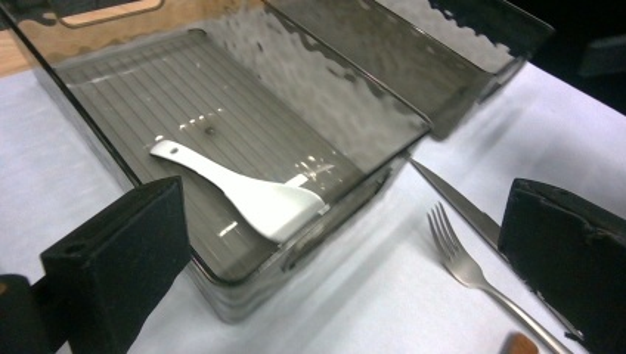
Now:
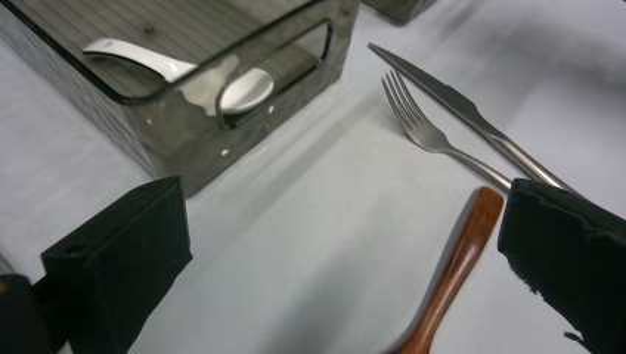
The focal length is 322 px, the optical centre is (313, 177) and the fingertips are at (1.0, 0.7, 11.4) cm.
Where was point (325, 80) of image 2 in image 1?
[372, 202]
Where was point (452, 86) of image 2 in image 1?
[488, 213]
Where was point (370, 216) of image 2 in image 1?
out of view
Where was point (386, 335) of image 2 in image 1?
out of view
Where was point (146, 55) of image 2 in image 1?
[210, 167]
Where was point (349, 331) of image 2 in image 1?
out of view
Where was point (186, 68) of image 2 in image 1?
[248, 184]
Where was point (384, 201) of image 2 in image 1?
[423, 341]
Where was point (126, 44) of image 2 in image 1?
[192, 153]
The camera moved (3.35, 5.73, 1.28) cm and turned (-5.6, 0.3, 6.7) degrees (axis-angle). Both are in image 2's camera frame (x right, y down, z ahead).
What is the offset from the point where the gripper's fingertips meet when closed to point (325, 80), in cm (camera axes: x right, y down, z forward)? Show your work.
Match in image 1: (372, 202)
Lens distortion: small
Corrected for the turn = (372, 202) rotated by (5.6, -0.3, -6.7) degrees = (371, 164)
Parallax in y = 164 - 80 = 84 px
Pixels from centre = 164 - 177 = -13 px
Depth = (focal length × move down - pixels from centre × move ahead) / parallax = (322 × 5.73 - (-13) × 1.28) / 84 = (1845.06 - (-16.64)) / 84 = 1861.7 / 84 = 22.2 cm
Right of the camera = (x - centre x) × depth / focal length = (325 - 313) × 22.2 / 322 = 0.8 cm
Down from the camera = (y - centre y) × depth / focal length = (80 - 177) × 22.2 / 322 = -6.7 cm
From the fingertips = (right, down, depth) - fingertips = (0.8, -6.7, 22.2) - (1.0, 0.7, 11.4) = (-0.2, -7.4, 10.8) cm
Would closing now pinch that exact spot? no
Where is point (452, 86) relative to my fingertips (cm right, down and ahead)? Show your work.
Match in image 1: (488, 213)
Lens distortion: small
Corrected for the turn = (488, 213) rotated by (5.6, -0.3, -6.7) degrees = (486, 161)
Parallax in y = 161 - 86 = 75 px
Pixels from centre = 161 - 177 = -16 px
Depth = (focal length × move down - pixels from centre × move ahead) / parallax = (322 × 5.73 - (-16) × 1.28) / 75 = (1845.06 - (-20.48)) / 75 = 1865.54 / 75 = 24.9 cm
Right of the camera ≈ 10.9 cm
Down from the camera ≈ -7.1 cm
From the fingertips = (right, down, depth) - fingertips = (10.9, -7.1, 24.9) - (1.0, 0.7, 11.4) = (9.9, -7.8, 13.5) cm
Would closing now pinch that exact spot? no
